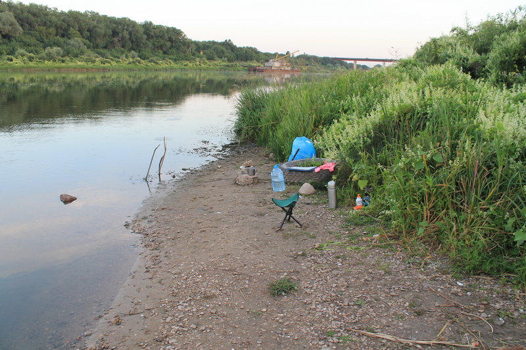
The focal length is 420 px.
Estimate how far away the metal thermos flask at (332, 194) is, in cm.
624.6
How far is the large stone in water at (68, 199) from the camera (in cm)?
794.9
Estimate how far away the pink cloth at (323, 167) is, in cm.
705.9
